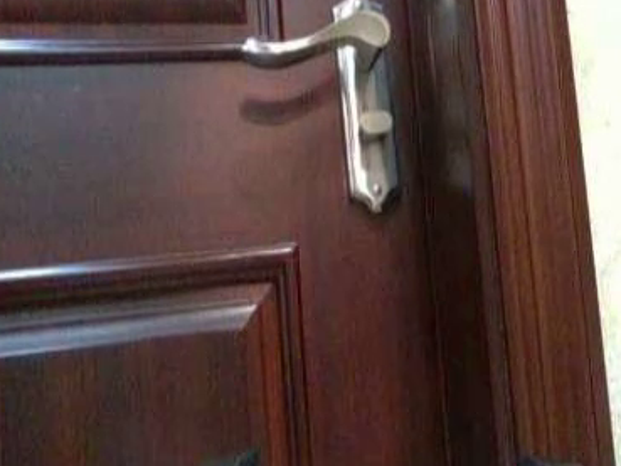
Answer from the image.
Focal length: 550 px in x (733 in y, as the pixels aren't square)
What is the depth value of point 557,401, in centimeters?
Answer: I'd estimate 34.4 cm.
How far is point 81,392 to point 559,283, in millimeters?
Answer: roughly 348 mm
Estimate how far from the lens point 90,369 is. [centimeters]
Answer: Its depth is about 41.9 cm.
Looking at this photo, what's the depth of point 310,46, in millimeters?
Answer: Roughly 420 mm.
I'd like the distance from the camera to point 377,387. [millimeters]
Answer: Roughly 440 mm.
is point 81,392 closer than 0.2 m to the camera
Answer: no
